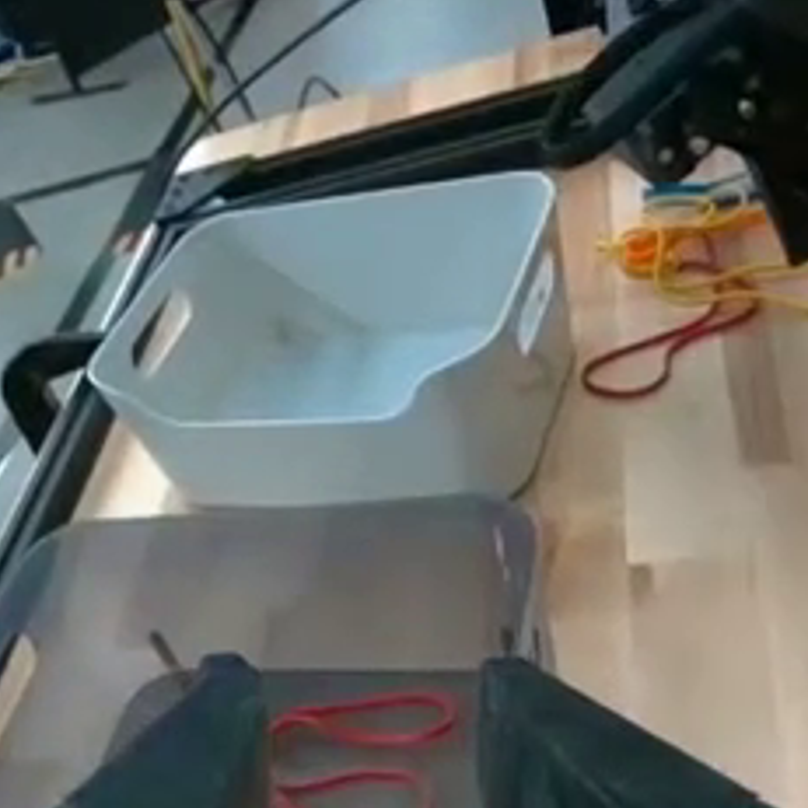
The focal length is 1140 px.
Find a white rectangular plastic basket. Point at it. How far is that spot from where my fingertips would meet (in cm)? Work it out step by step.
Where the fingertips would meet: pixel (377, 705), depth ≈ 11.0 cm
White rectangular plastic basket: pixel (351, 372), depth ≈ 58.0 cm
Forward = object depth − fingertip depth = 58.0 − 11.0 = 47.0 cm
Right of the fingertips ≈ 3.0 cm
Down from the fingertips ≈ -8.8 cm
Straight-line distance = √(forward² + right² + down²) = √(47.0² + 3.0² + (-8.8)²) = 47.9 cm
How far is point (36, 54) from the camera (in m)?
4.346
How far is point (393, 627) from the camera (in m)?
0.417
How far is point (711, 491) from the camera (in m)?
0.433
